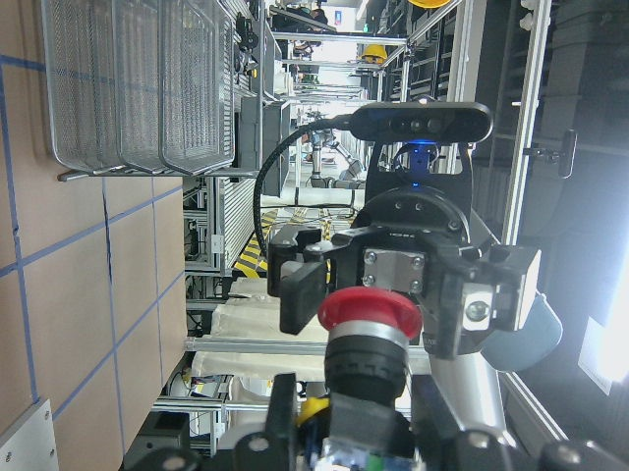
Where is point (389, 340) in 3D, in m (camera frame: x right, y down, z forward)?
(0.023, 0.034, 0.148)

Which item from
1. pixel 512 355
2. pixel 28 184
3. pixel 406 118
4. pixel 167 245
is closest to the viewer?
pixel 406 118

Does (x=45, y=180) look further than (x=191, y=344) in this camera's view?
No

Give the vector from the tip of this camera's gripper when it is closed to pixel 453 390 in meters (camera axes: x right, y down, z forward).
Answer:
(0.122, 0.093, 0.289)

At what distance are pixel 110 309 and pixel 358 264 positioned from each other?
2.373ft

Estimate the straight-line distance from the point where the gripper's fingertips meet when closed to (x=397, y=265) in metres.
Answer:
0.08

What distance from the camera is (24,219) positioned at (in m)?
0.56

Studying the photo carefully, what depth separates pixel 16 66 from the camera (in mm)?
532

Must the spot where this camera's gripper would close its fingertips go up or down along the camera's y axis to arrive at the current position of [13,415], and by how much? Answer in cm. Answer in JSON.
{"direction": "down", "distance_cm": 16.2}

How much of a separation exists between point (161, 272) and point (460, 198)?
37.61 inches

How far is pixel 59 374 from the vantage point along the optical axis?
2.174ft

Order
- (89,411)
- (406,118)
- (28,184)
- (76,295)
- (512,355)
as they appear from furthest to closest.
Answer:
(89,411)
(76,295)
(28,184)
(512,355)
(406,118)

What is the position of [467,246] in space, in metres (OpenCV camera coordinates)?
(0.079, 0.005, 0.240)

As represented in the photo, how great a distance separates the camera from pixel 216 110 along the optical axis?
0.83m

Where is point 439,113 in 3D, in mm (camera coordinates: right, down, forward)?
(74, -75, 276)

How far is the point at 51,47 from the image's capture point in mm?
583

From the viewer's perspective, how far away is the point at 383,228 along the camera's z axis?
257 millimetres

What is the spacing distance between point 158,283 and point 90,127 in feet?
1.70

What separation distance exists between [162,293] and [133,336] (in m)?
0.19

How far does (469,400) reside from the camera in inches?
17.53

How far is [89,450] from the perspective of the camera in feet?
2.54

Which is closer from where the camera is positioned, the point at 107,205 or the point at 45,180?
the point at 45,180

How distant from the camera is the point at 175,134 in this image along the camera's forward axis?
667mm

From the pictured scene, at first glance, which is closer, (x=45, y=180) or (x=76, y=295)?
(x=45, y=180)

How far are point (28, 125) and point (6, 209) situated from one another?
0.369 ft

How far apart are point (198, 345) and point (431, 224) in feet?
4.03

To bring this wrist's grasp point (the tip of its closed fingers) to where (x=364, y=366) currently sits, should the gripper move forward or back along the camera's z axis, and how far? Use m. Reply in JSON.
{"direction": "back", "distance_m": 0.022}
